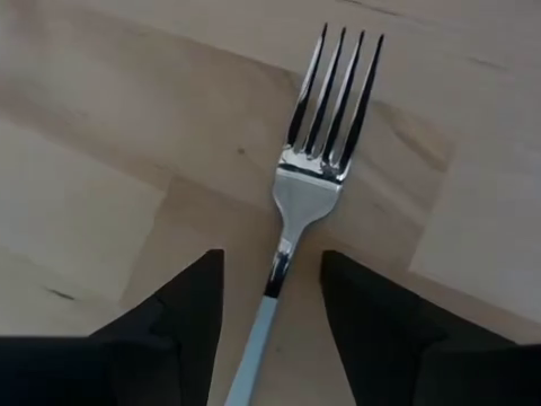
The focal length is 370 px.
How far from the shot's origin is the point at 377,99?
11.5 centimetres

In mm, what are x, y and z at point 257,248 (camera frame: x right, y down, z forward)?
(-4, 14, 112)

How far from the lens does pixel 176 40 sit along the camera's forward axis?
12.3 centimetres

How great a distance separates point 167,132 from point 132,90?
0.066ft

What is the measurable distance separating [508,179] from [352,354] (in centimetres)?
6.9

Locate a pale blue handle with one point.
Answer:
(256, 350)

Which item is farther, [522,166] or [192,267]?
[522,166]

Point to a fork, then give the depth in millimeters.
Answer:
(317, 169), 113 millimeters

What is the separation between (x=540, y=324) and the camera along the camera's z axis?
103 mm

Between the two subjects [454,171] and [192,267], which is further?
[454,171]

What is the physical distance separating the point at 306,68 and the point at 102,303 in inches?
3.93

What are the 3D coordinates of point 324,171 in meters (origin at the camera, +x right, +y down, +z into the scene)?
(0.016, -0.009, 0.112)

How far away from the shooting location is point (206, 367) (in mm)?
78

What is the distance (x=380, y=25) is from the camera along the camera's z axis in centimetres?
11.8

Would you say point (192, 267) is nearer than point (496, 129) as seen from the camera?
Yes

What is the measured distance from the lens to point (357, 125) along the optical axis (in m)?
0.11

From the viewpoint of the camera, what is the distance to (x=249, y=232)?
0.369 ft

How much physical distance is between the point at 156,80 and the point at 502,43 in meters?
0.11

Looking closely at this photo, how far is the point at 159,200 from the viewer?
116 mm
